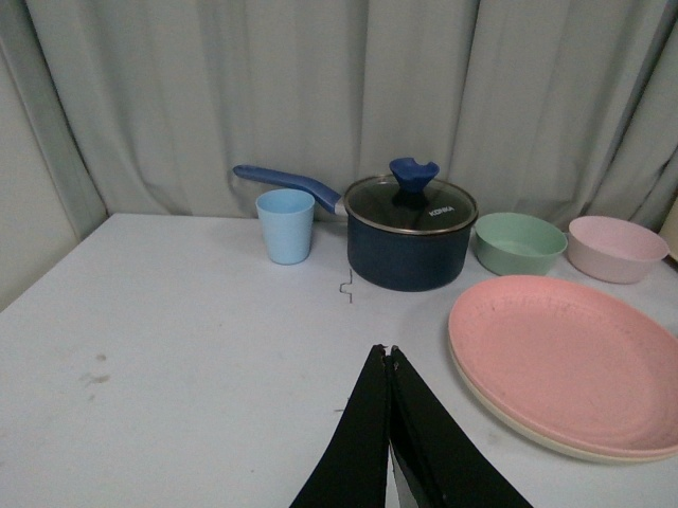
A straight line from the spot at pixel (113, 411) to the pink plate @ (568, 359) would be 437 mm long.
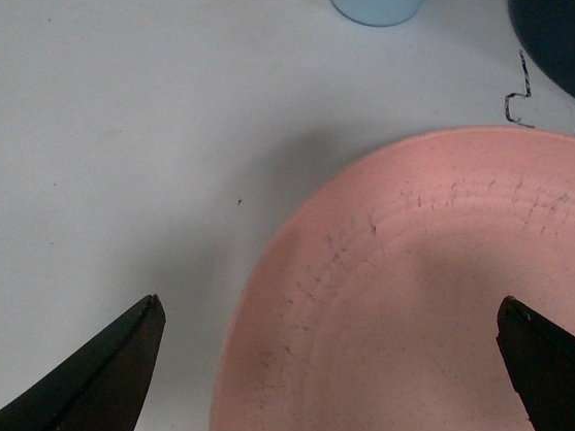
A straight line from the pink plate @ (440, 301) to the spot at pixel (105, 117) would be 184 mm long.
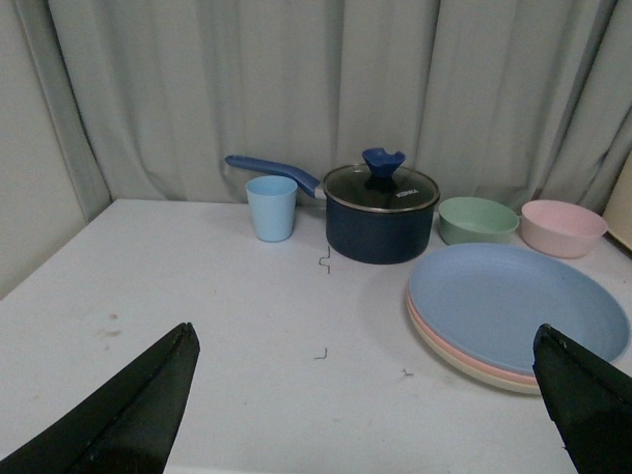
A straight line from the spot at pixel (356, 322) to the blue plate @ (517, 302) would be 199 mm long.
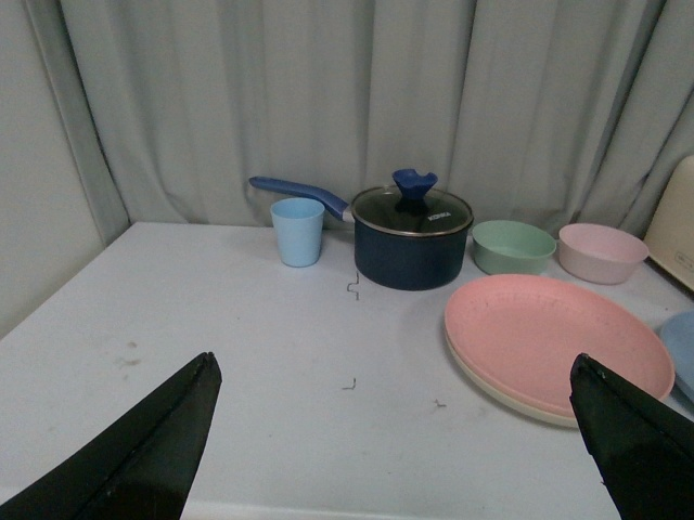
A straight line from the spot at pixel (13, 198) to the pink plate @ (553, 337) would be 653 mm long.
